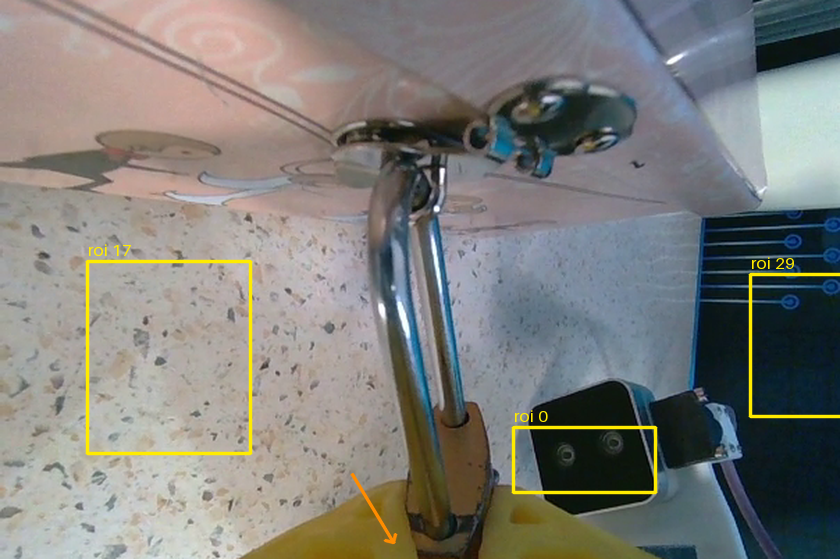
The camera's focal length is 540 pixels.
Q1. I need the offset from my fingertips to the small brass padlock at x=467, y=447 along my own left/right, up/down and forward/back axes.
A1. right 0.2 cm, then up 1.6 cm, then forward 0.1 cm

